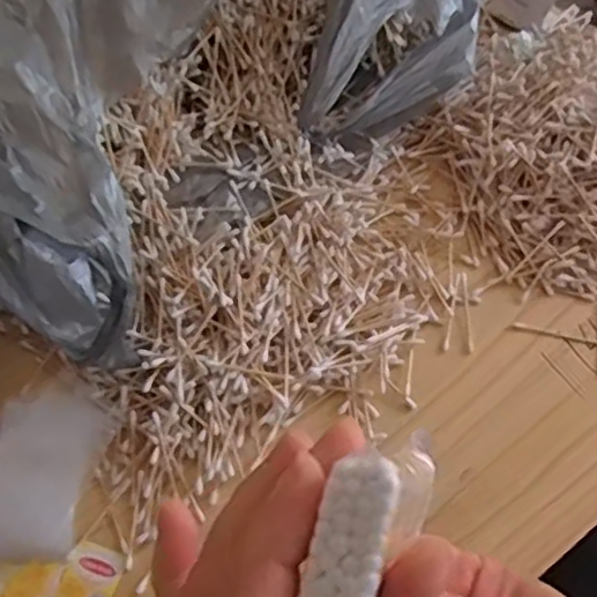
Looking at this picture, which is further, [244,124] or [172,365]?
[244,124]

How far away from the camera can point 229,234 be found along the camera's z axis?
63.7 cm

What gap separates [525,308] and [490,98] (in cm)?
19.9

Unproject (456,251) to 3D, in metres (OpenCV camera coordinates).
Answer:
(0.134, -0.040, 0.652)

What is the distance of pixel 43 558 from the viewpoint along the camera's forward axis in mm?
538

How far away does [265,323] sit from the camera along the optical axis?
0.59m

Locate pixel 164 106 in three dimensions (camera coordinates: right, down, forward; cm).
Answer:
(-11.2, -16.1, 64.6)

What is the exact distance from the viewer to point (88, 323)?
609 mm

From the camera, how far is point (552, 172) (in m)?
0.64

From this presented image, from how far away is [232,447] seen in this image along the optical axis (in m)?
0.57

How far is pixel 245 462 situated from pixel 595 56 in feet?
1.58

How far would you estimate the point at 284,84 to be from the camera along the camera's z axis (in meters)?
0.70

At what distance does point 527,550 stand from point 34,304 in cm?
40.9

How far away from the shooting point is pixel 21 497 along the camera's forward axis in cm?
54.2

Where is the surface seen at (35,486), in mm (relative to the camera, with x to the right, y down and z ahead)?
(-188, 134, 549)

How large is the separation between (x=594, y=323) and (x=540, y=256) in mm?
69

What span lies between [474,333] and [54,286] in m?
0.33

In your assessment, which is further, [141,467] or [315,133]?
[315,133]

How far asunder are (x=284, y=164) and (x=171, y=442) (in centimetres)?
24.8

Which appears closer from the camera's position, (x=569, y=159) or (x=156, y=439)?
(x=156, y=439)

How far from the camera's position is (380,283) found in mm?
631
